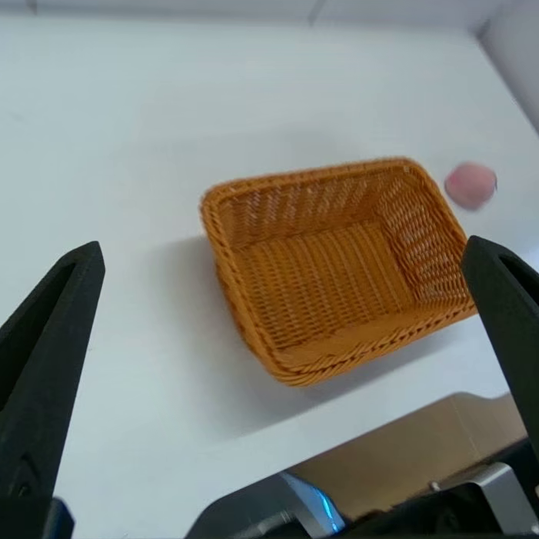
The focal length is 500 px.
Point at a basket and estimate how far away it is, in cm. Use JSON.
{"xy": [330, 263], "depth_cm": 57.8}
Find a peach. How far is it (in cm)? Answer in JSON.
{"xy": [471, 185], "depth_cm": 70.4}
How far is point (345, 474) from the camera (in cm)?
48.7
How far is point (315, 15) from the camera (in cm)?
76.4
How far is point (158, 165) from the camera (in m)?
0.554
